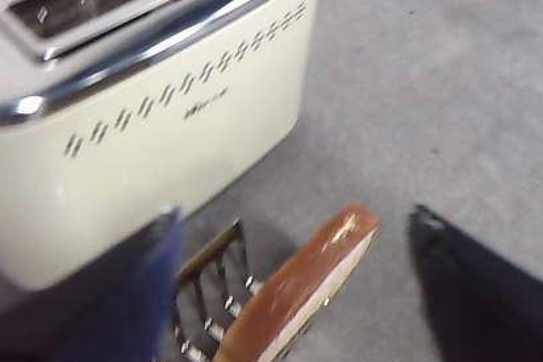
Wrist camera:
**Horizontally speaking, is the rack at pixel (207, 298) right of the tool tip?
A. Yes
B. No**
B.

**how far forward along the gripper's axis is the rack at pixel (207, 298) relative to the finger tips
A. 10.3 cm
B. 7.3 cm
C. 14.6 cm
D. 20.6 cm**
D.

**For the rack at pixel (207, 298), give the up-or-down offset from the gripper's boresight in the wrist image.
A. down by 18.1 cm
B. up by 18.1 cm**
A.

